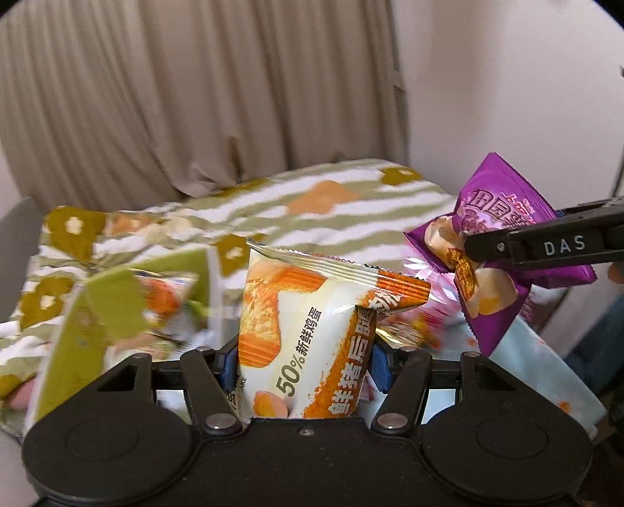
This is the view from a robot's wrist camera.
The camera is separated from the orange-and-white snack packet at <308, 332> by 107mm.
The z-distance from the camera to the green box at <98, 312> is 390mm.
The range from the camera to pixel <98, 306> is 388mm.
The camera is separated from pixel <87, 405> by 54mm.
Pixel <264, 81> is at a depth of 1135mm.
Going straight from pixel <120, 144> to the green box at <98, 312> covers 1153mm.
